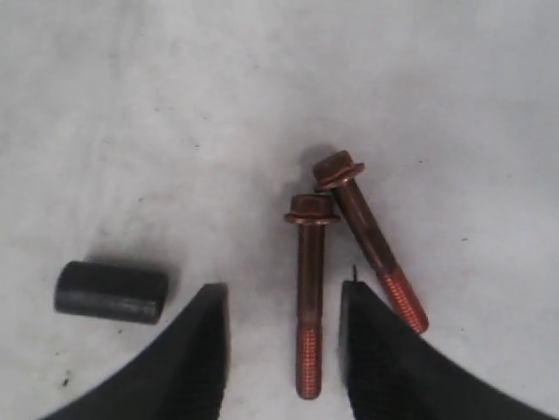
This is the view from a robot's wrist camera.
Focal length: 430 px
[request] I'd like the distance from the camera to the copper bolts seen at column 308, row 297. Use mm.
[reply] It's 174 mm away.
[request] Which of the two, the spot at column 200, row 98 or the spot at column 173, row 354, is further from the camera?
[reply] The spot at column 200, row 98 is deeper.
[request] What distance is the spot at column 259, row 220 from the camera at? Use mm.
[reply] It's 181 mm away.
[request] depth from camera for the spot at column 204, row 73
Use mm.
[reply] Approximately 182 mm.
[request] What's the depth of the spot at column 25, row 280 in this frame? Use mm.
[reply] Somewhere near 169 mm.
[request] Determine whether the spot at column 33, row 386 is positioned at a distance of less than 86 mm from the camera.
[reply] Nope
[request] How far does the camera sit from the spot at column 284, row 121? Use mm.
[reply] 185 mm or so.
